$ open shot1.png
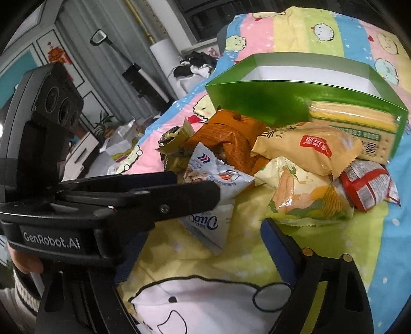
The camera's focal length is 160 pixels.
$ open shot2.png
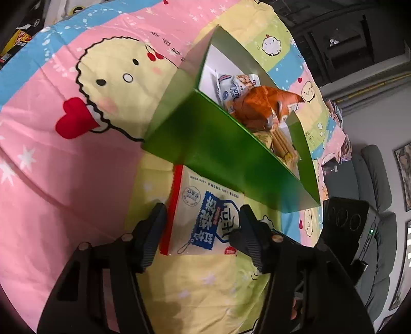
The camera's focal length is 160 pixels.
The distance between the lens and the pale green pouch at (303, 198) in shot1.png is 9.5 cm.
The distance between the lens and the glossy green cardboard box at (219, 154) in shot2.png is 11.0 cm.
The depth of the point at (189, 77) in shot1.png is 53.7 cm.
